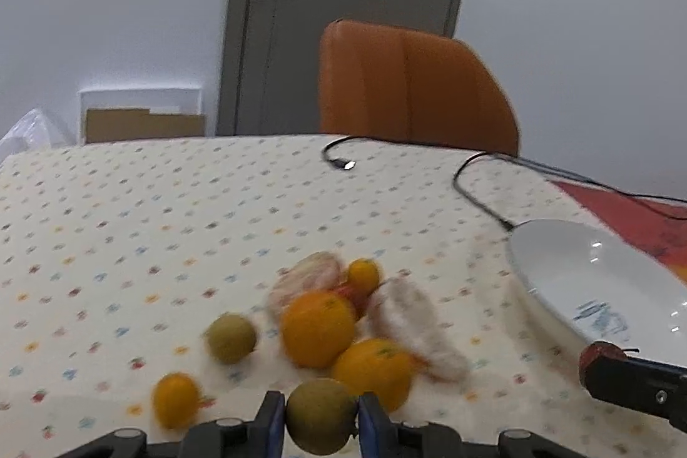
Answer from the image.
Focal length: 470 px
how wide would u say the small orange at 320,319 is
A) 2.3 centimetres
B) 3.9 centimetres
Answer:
B) 3.9 centimetres
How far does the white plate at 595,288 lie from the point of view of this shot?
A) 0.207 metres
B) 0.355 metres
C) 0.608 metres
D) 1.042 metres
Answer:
B) 0.355 metres
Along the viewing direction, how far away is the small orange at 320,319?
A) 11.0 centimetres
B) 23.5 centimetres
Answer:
B) 23.5 centimetres
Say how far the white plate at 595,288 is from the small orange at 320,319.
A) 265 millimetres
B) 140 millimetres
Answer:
A) 265 millimetres
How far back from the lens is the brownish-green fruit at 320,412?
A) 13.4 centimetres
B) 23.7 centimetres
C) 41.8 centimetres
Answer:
A) 13.4 centimetres
